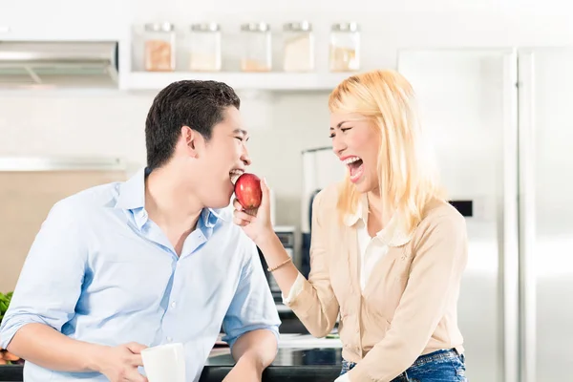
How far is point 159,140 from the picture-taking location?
185 cm

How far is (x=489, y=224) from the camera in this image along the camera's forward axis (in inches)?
128

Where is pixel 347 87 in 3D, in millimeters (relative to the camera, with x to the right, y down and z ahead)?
(126, -215, 1688)

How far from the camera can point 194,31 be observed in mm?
3734

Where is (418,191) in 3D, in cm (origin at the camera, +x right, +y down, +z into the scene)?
(27, 0, 167)

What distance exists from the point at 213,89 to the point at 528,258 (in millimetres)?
1847

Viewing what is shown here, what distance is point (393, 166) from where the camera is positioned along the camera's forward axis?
1660mm

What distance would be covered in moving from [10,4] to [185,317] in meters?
2.53

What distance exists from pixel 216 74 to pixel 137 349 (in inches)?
91.7

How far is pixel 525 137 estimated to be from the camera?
3.24 m

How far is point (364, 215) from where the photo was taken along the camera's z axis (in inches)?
68.6

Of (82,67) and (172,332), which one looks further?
(82,67)

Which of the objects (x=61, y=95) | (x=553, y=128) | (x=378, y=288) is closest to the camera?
(x=378, y=288)

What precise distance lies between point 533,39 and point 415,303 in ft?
8.45

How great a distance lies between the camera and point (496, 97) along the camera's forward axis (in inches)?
129

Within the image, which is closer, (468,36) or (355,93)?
(355,93)

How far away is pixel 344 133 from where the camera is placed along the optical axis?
5.61ft

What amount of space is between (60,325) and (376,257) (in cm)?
66

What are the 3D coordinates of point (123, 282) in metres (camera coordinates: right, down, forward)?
(-0.34, 0.19, 1.69)

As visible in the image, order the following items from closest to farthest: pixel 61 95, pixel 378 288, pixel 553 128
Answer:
pixel 378 288 → pixel 553 128 → pixel 61 95

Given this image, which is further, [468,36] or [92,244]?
[468,36]

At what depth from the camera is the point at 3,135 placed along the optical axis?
405 cm

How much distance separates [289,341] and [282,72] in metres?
1.44
